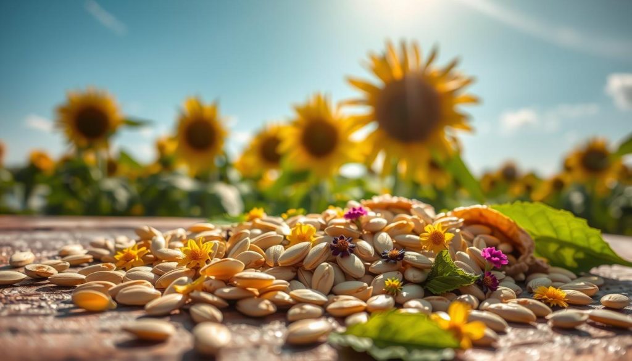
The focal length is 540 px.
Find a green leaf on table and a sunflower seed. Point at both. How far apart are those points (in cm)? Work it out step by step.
Green leaf on table: at (447, 275), depth ≈ 15.2 cm
Sunflower seed: at (512, 312), depth ≈ 14.2 cm
Offset across the image ≈ 1.7 cm
Depth offset = 15.2 − 14.2 = 1.0 cm
Distance = √(offset across the image² + depth offset²) = √(1.7² + 1.0²) = 2.0 cm
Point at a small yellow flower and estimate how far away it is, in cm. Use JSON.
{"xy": [461, 324], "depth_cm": 12.6}
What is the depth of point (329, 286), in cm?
15.4
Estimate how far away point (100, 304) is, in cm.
14.0
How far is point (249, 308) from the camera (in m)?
0.138
